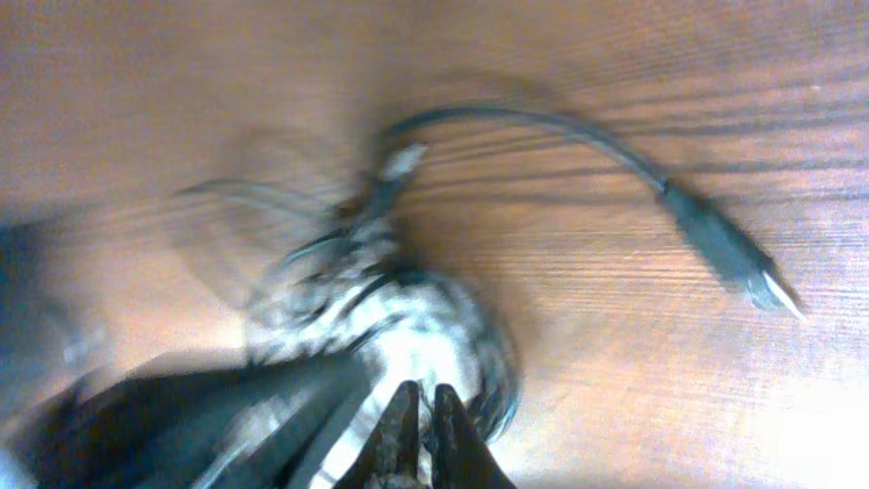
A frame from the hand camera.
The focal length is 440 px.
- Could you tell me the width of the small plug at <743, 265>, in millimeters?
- 13 millimeters
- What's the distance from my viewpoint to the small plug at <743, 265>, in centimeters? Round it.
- 13 centimeters
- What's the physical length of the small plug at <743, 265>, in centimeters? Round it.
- 5 centimeters
